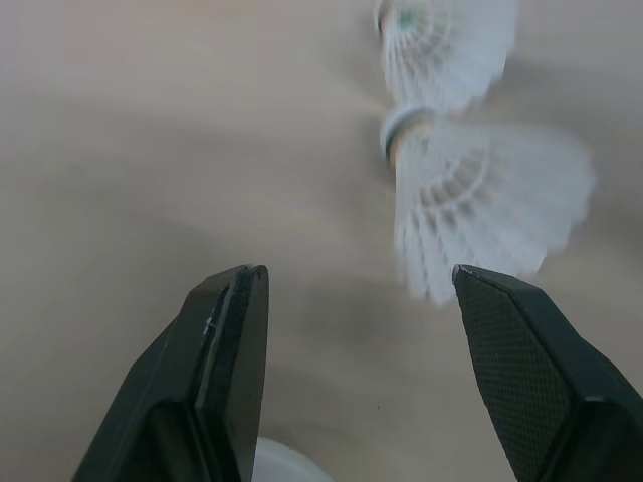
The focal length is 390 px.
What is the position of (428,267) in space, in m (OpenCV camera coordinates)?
(0.037, 0.009, 0.137)

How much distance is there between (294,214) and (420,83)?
10.1cm

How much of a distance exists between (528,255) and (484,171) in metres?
0.037

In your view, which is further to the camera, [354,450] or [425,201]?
[425,201]

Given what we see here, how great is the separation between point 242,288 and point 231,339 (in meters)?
0.013

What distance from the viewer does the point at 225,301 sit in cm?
7.1

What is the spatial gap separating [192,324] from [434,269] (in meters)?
0.093

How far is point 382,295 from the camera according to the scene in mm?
122

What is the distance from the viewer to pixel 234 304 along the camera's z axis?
72 millimetres

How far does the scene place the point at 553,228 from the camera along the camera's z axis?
146mm

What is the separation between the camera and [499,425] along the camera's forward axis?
0.077 m

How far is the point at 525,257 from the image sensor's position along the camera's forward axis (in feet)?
0.467

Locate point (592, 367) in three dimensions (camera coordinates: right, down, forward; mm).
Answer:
(42, 20, 61)

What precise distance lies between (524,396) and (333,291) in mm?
61

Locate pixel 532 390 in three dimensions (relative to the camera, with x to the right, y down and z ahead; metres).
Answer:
(0.036, 0.025, 0.066)

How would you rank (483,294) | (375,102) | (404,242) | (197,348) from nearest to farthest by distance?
1. (197,348)
2. (483,294)
3. (404,242)
4. (375,102)

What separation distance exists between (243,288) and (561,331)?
0.188ft

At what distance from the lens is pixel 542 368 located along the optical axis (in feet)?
0.209

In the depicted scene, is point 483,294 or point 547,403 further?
point 483,294

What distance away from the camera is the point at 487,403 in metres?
0.083

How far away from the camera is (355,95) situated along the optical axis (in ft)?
0.612

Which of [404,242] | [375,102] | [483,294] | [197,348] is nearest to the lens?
[197,348]

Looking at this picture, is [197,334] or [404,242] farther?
[404,242]
